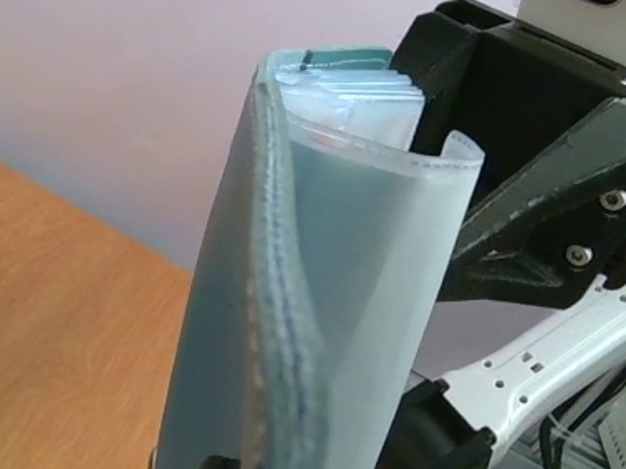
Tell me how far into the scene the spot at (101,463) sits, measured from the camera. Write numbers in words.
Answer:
Forty-five centimetres
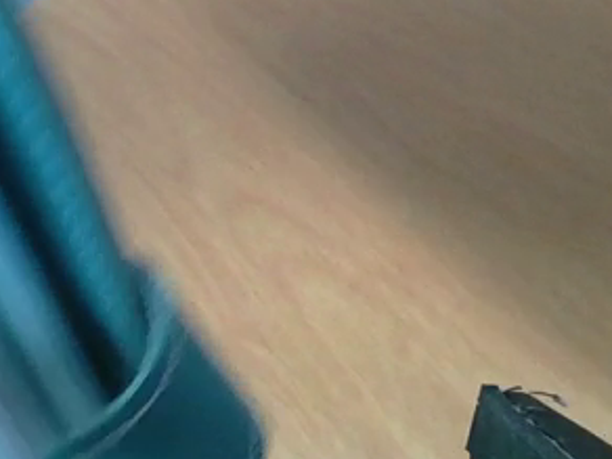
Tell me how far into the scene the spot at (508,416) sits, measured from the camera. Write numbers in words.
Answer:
Nine centimetres
